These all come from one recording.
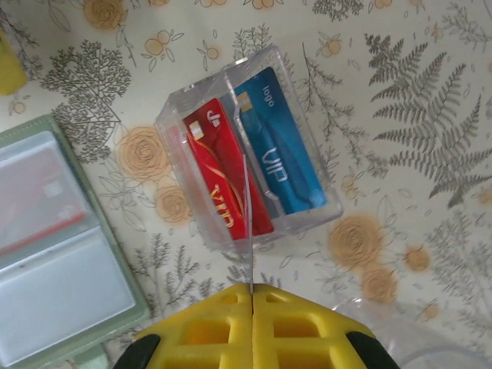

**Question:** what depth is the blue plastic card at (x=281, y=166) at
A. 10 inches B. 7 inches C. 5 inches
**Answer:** B.

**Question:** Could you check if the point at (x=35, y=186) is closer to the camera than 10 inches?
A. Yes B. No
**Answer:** A.

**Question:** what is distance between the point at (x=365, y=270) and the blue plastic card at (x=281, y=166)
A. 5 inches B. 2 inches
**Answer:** A.

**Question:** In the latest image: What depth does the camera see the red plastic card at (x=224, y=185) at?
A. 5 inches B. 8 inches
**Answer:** B.

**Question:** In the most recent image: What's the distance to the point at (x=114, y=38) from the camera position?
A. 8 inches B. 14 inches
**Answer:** A.

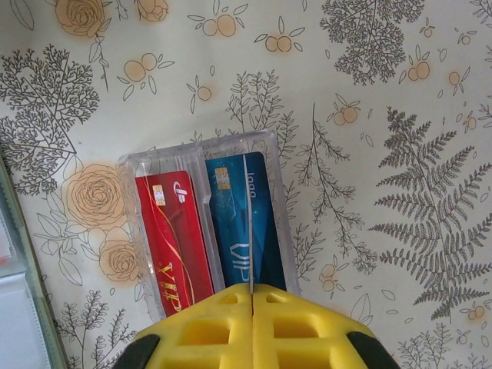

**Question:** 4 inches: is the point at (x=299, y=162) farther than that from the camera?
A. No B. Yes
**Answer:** B.

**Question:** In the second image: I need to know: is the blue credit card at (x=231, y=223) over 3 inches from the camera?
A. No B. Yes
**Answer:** B.

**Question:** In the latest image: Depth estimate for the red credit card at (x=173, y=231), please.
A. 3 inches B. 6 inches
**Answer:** B.

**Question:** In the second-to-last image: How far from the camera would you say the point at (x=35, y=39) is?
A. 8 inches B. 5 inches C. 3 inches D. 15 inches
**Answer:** A.

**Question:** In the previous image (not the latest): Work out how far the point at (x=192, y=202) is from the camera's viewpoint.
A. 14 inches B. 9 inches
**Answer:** B.

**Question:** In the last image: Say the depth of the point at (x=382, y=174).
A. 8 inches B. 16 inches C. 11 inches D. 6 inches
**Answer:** A.

